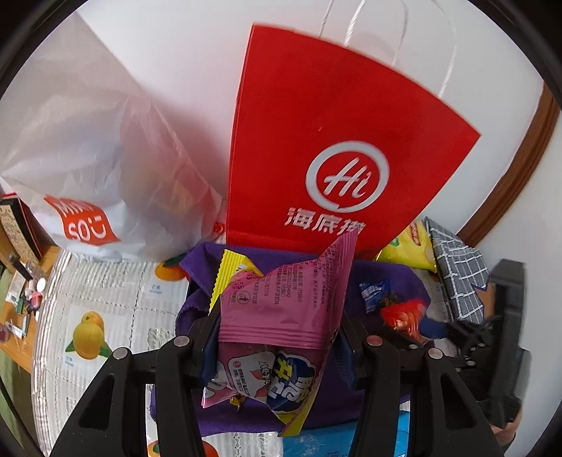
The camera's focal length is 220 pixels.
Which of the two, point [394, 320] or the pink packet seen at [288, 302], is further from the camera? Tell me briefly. It would be point [394, 320].
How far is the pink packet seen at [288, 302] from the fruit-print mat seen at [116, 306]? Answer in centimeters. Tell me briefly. Approximately 25 cm.
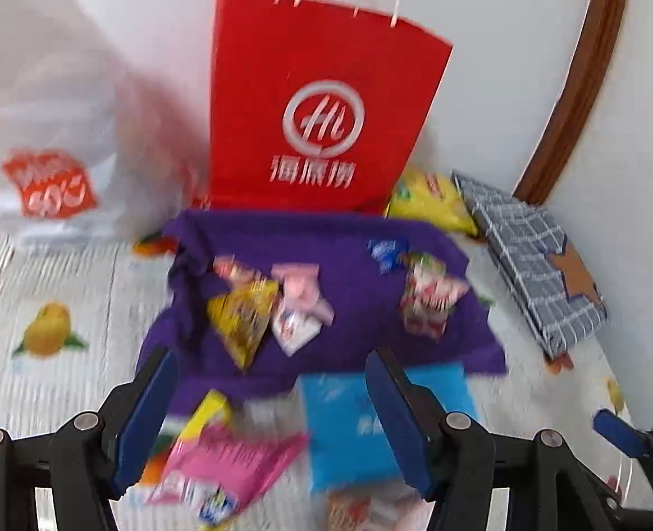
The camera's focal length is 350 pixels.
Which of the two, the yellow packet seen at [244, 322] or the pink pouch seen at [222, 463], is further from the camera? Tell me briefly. It would be the yellow packet.
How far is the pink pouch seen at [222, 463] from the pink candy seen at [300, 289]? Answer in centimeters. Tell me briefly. Approximately 19 cm.
